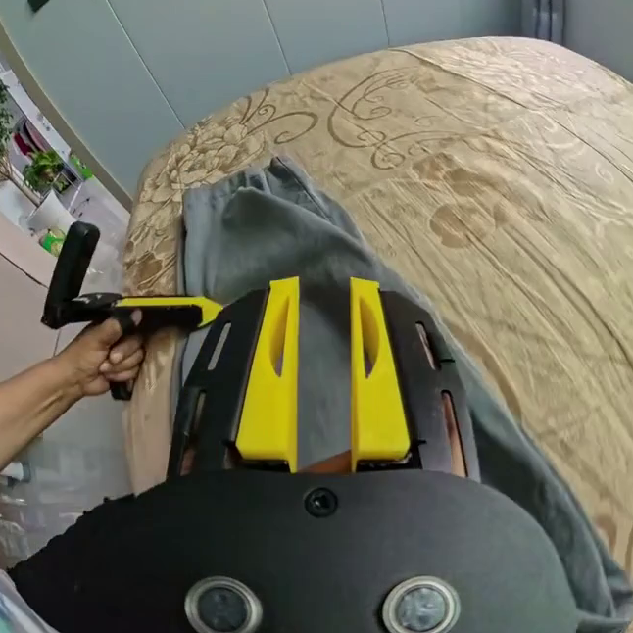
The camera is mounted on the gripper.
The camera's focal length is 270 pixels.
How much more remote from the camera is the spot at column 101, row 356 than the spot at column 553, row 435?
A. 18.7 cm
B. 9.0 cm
B.
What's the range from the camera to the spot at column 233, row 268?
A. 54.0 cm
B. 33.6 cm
B.
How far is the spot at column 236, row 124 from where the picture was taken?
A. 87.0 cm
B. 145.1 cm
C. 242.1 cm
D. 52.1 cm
D.
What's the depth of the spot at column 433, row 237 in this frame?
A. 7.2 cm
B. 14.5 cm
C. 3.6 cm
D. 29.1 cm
D.
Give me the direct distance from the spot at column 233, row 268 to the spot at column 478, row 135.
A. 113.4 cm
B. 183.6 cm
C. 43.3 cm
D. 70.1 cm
C.
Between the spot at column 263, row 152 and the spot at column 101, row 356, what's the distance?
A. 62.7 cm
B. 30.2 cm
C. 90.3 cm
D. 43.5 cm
D.
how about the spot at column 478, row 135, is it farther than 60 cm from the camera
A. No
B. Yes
A.
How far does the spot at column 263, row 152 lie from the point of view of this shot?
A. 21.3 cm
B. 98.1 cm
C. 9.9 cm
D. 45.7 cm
D.
